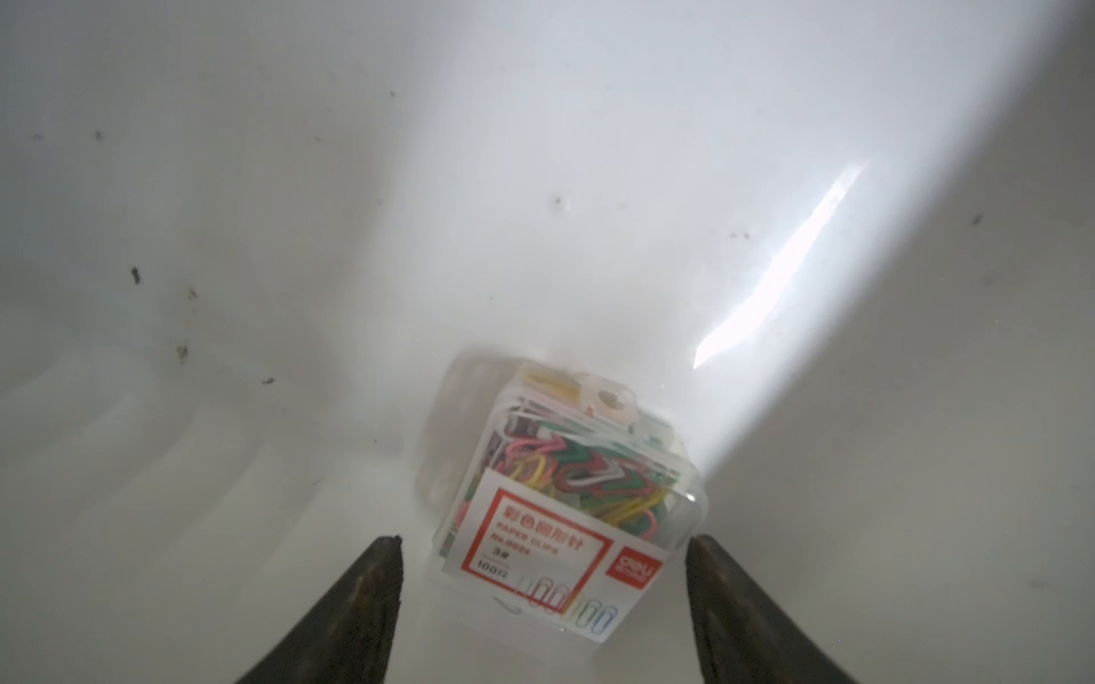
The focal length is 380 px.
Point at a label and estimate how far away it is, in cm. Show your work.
Pixel: (564, 568)
Opposite edges: (463, 524), (634, 604)
Apparent span = sqrt((634 - 463)^2 + (604 - 524)^2) = 189 px
Physical span: about 4.8 cm
Distance = focal length * physical span / apparent span = 380 * 4.8 / 189 = 9.7 cm
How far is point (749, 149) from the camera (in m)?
0.081
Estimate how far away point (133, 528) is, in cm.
13.9
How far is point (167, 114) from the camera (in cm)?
9.5
